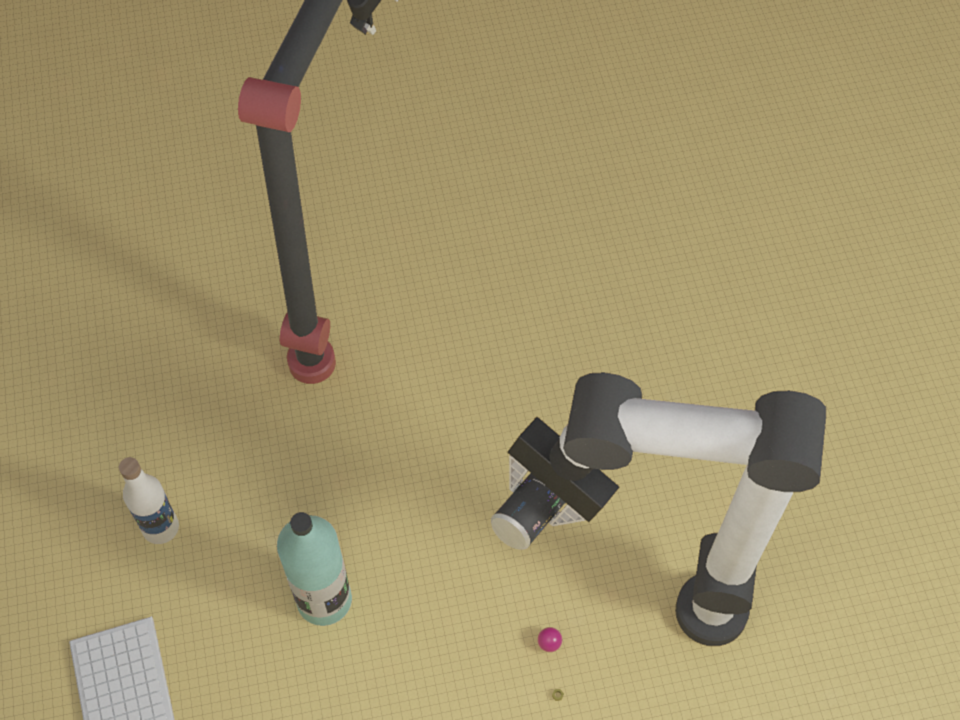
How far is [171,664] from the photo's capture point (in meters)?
2.23

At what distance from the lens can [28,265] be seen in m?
2.59

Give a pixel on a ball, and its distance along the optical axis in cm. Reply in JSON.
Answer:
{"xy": [549, 639], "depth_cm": 220.2}

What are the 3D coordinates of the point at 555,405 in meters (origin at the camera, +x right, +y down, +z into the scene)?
(0.128, 0.077, 2.443)

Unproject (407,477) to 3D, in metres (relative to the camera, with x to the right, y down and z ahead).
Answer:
(-0.120, 0.194, 2.380)

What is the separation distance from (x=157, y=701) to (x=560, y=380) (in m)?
0.84

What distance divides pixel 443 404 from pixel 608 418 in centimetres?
71.6

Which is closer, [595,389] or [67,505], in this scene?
[595,389]

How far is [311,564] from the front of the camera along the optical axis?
2048 millimetres

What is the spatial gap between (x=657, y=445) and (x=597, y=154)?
1065mm

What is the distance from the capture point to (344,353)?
2497 mm

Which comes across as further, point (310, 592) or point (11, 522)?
point (11, 522)

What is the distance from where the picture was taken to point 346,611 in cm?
225.9

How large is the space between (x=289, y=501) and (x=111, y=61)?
102.7 cm

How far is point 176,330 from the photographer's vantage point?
2.52 metres

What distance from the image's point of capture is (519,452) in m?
1.93

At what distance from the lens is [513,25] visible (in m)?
2.86

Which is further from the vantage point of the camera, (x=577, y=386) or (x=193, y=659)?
(x=193, y=659)
